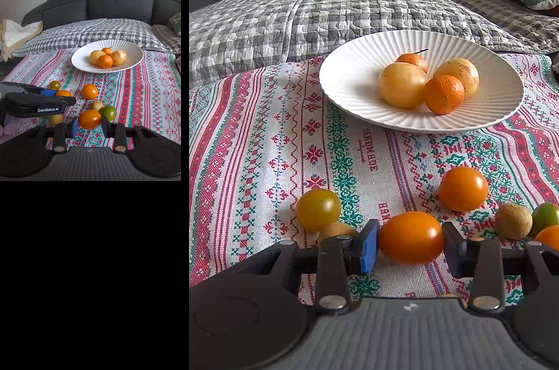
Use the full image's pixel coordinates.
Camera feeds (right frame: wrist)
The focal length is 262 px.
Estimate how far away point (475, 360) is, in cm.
3.9
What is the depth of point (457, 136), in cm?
22.5
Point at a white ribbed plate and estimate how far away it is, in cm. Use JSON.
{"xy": [348, 81], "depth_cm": 25.4}
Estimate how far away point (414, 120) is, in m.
0.219
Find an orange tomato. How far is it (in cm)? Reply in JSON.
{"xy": [411, 237], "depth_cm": 13.5}
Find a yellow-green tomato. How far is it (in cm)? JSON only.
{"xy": [317, 209], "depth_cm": 16.0}
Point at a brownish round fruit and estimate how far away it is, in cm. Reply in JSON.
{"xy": [513, 221], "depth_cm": 16.7}
